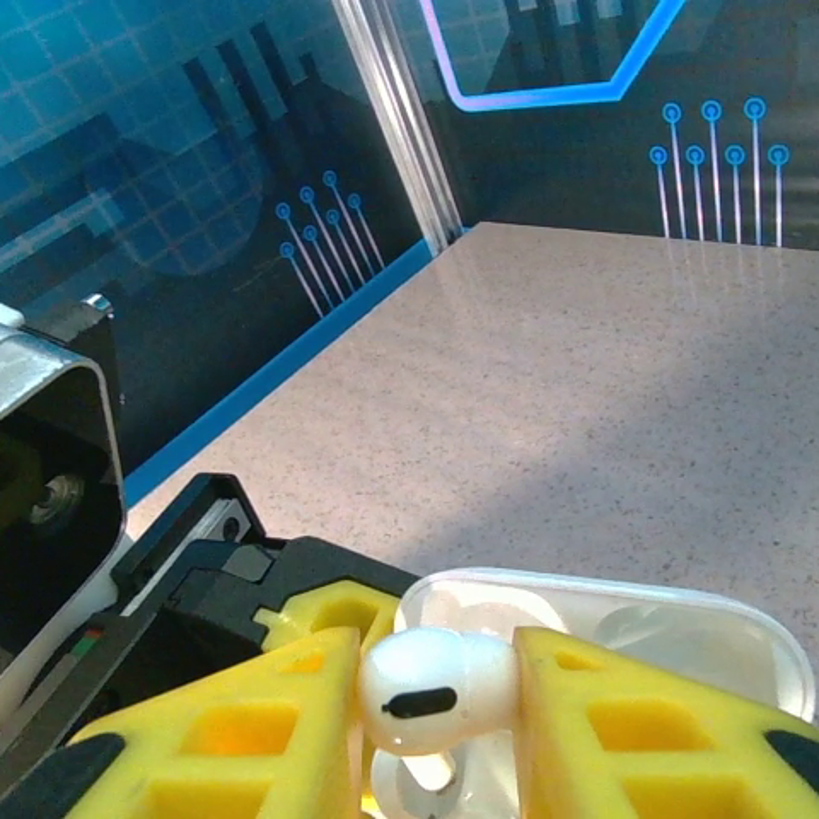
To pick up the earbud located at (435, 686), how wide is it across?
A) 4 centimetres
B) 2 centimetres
B
